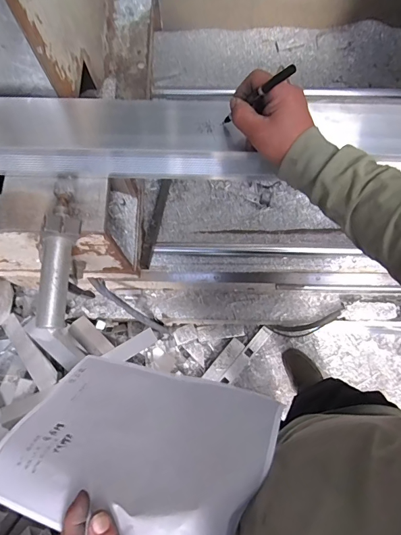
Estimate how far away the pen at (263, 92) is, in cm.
45.7
